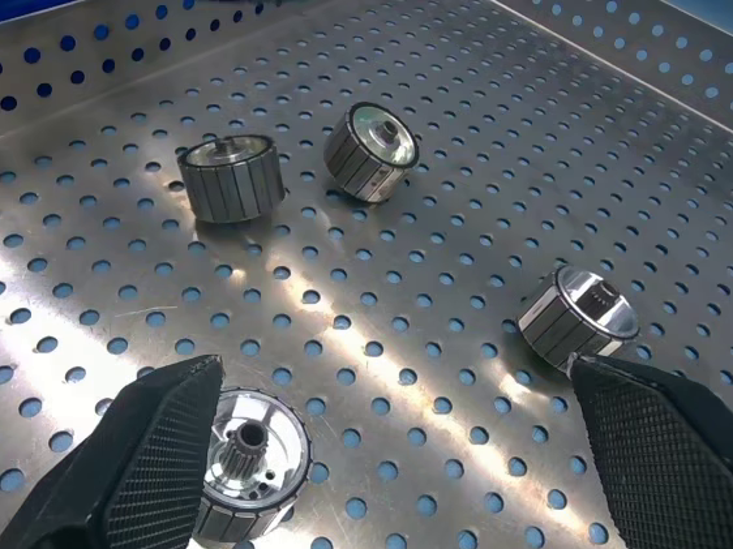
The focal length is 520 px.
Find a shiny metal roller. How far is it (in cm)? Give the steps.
Position in the image: (577, 313)
Edges: (532, 346), (615, 289)
Size in pixels = sqrt((615 - 532)^2 + (346 - 289)^2) = 101 px
Physical size: about 3.7 cm
Distance = focal length * physical size / size in pixels = 520 * 3.7 / 101 = 19.0 cm
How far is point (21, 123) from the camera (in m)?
0.226
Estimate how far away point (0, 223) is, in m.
0.194
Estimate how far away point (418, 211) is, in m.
0.239
